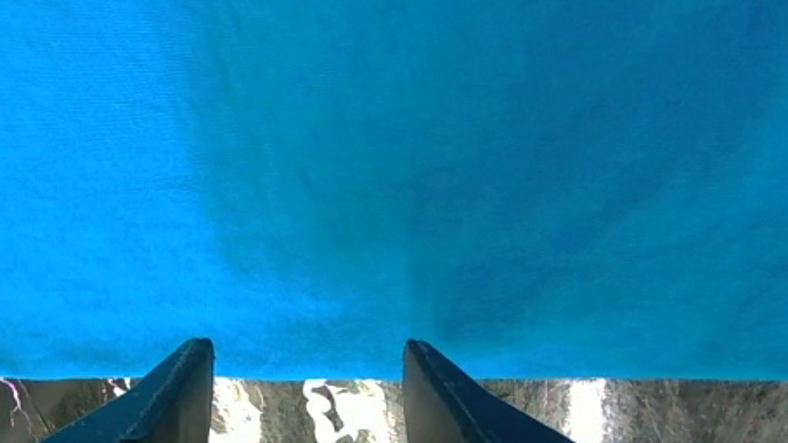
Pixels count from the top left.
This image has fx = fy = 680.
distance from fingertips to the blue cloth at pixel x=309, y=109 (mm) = 53
